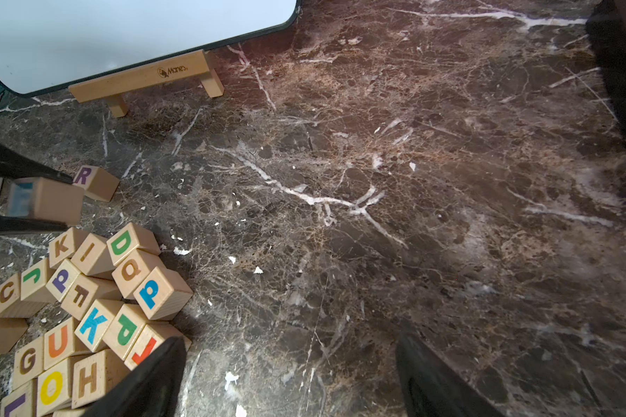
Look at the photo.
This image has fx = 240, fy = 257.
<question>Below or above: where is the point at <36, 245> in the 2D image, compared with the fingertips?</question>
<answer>Above.</answer>
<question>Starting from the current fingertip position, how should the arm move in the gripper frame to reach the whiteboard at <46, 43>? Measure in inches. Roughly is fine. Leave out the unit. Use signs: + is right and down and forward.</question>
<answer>(-11, -5, 11)</answer>
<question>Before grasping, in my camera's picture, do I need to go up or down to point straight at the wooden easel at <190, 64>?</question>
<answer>up</answer>
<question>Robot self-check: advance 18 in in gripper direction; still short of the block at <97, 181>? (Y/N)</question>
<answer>N.</answer>
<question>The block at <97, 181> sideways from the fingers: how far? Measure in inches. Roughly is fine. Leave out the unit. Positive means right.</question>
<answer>-9</answer>
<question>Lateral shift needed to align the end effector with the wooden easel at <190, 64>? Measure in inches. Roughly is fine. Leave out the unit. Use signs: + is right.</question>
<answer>-4</answer>
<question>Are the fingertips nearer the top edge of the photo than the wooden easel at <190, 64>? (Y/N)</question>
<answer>N.</answer>
